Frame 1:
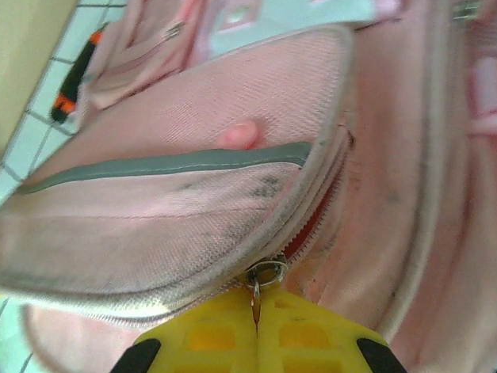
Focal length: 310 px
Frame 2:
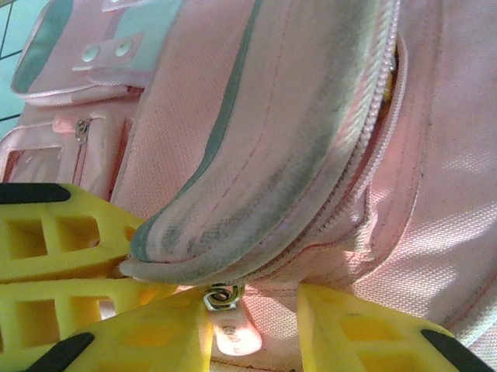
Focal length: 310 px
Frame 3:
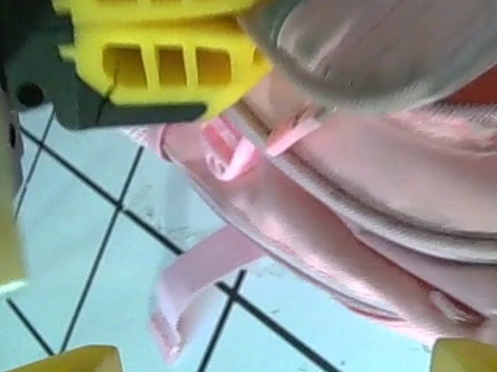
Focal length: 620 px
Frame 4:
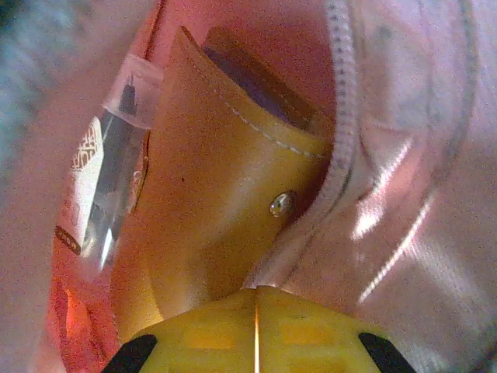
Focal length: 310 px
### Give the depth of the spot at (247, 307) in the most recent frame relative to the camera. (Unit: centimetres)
I'd say 7.5 cm.

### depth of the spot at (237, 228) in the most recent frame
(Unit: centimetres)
I'd say 9.2 cm.

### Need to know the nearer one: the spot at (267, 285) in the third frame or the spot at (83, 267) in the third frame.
The spot at (267, 285) in the third frame.

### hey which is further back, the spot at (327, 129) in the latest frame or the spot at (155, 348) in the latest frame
It's the spot at (327, 129) in the latest frame.

